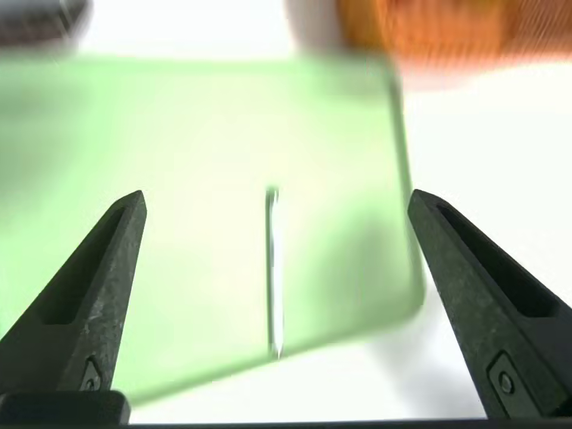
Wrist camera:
Please compare the tray at (47, 149) and the spot at (187, 266) and say which is nearer to the camera.
Looks like the tray at (47, 149).
How far into the scene is the spot at (52, 40), counting from the camera in cm?
About 18.7 centimeters.
Of the pen and the spot at (378, 332), which lies nearer to the camera?
That's the pen.
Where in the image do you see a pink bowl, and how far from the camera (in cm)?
There isn't a pink bowl in this view.
Give the 3D distance separating the spot at (165, 279) and the spot at (180, 224). (in cm)
4.5 centimeters or so.
